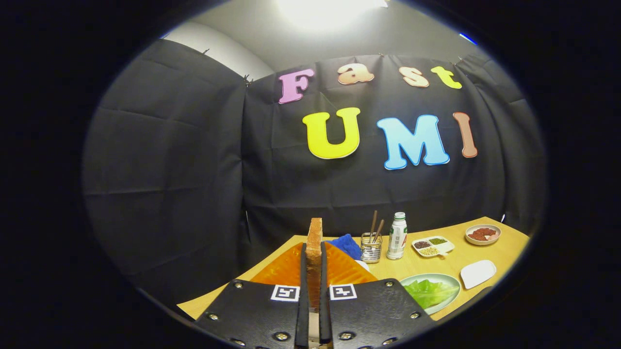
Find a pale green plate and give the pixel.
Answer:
(449,279)

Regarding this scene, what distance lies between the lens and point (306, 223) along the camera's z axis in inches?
33.64

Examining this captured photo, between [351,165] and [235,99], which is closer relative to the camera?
[351,165]

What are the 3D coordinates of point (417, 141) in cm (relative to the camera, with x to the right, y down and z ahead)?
(51.7, -23.0, 66.7)

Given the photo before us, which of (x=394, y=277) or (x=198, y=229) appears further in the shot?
(x=198, y=229)

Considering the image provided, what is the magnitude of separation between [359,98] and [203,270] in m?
1.421

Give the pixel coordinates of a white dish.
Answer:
[478,273]

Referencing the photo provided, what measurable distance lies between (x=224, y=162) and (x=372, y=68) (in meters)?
1.181

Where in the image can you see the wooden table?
(499, 255)

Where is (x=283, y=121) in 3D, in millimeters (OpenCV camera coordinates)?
(-203, -423, 910)

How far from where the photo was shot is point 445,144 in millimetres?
612

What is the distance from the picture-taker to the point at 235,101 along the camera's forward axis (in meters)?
0.922

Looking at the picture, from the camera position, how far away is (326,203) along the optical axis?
819mm

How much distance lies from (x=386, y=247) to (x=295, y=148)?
74.5 cm

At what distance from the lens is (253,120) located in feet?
3.225

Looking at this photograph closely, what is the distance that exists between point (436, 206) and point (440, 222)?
115 millimetres

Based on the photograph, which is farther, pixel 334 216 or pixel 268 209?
pixel 268 209

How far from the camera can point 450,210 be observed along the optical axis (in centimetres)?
61.4

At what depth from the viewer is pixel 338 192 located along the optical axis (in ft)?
2.626

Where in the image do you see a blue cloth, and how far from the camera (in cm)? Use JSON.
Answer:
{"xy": [349, 245], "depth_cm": 53.1}

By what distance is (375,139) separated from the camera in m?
0.745

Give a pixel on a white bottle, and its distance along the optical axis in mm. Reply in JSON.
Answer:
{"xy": [398, 236], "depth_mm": 453}
